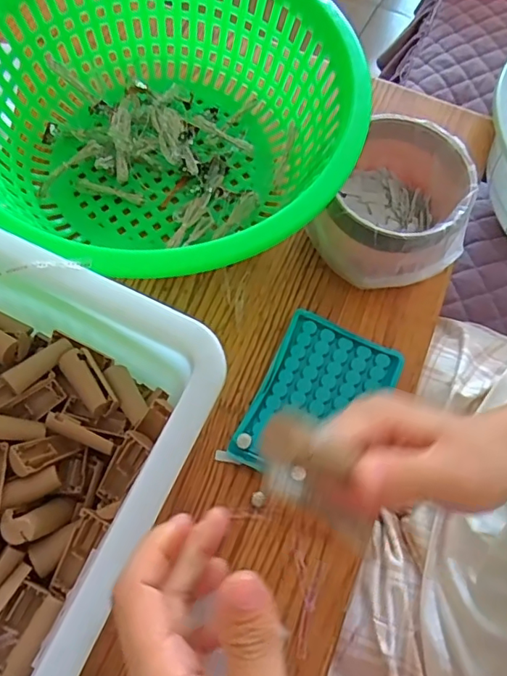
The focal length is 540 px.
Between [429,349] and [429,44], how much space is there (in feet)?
1.63

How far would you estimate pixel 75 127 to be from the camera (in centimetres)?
48.6

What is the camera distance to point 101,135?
48.0cm

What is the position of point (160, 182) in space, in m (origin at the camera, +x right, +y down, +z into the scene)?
(-0.087, -0.146, 0.490)

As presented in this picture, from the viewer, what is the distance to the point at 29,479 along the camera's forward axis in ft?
1.12

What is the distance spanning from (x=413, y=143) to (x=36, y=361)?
34.8 cm

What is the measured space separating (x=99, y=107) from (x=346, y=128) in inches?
9.42

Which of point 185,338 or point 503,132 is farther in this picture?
point 503,132

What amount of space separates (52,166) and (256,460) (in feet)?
1.06

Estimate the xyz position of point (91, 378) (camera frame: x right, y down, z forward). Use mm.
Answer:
(-111, 27, 369)

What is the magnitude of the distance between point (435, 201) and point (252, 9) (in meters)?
0.24

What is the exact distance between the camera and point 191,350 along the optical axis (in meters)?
0.32

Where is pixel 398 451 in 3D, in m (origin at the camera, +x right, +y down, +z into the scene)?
(0.059, 0.046, 0.227)

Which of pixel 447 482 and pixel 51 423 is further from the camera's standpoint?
pixel 51 423

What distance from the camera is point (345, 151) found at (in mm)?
390

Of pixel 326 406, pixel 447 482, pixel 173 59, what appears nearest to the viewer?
pixel 447 482

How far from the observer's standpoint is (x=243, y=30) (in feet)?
1.61

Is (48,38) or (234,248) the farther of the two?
(48,38)

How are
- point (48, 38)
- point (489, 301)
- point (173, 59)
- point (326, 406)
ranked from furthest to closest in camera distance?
point (489, 301), point (173, 59), point (48, 38), point (326, 406)

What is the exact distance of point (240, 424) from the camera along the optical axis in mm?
415

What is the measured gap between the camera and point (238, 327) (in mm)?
450

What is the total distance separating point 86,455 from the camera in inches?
14.61

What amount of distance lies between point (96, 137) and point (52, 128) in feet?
0.13
